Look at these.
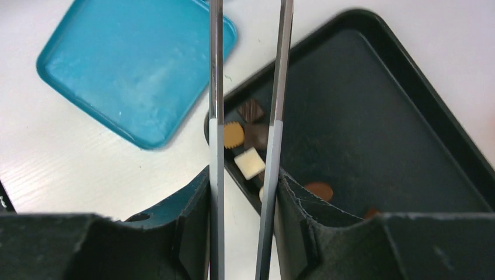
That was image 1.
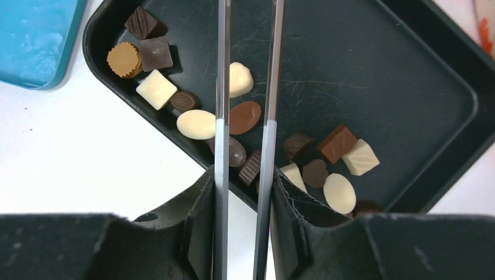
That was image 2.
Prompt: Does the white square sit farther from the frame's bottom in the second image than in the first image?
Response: Yes.

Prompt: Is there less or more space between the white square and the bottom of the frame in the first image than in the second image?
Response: Less.

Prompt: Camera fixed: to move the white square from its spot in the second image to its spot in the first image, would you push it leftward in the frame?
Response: No.

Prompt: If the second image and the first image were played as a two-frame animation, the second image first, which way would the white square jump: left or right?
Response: Right.

